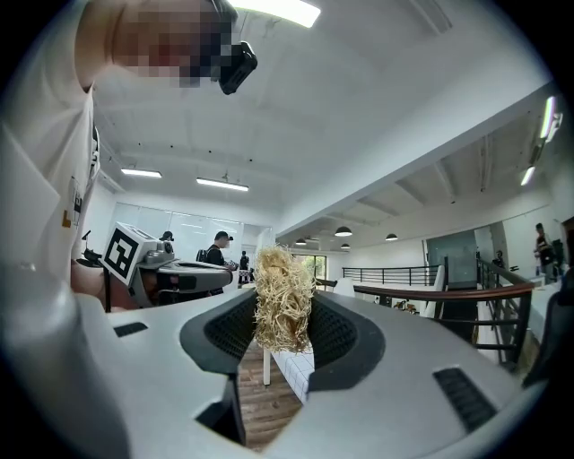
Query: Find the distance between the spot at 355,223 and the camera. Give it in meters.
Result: Estimated at 5.87m.
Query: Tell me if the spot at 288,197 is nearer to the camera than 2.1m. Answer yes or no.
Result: No.
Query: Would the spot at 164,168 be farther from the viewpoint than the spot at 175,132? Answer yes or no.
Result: Yes.
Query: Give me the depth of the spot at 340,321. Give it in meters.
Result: Depth: 0.06m.
